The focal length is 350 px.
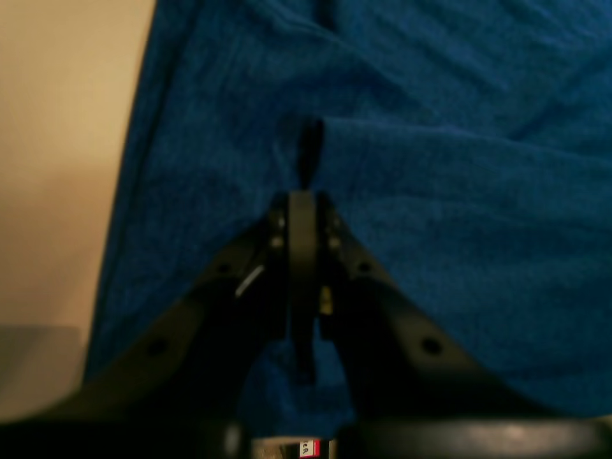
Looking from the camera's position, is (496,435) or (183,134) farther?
(183,134)

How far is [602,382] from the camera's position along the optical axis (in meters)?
0.20

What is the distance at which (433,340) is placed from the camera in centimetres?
6.6

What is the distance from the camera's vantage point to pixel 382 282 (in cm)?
8.0

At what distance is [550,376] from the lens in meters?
0.19

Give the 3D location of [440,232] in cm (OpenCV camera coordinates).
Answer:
(6.9, 0.1, 17.8)

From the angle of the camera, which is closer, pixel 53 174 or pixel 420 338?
pixel 420 338

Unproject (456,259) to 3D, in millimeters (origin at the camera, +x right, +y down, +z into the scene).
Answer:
(78, 16, 181)

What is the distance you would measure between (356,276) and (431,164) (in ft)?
0.37

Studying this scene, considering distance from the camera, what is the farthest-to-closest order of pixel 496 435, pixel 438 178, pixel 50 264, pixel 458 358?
pixel 438 178
pixel 50 264
pixel 458 358
pixel 496 435

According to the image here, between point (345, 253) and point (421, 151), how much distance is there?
10.2cm

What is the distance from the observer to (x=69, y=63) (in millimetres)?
128

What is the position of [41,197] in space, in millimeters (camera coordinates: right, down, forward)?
(-98, -12, 126)

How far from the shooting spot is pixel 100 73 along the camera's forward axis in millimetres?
131

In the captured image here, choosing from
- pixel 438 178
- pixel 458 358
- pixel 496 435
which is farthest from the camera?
pixel 438 178

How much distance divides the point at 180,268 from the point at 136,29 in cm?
9.6

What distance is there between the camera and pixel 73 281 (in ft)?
0.42

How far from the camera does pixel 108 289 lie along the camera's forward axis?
133 millimetres

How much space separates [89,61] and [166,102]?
30 millimetres

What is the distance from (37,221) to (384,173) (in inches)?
5.73

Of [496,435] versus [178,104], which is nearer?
[496,435]

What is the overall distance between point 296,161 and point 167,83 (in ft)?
0.20

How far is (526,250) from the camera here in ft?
0.62
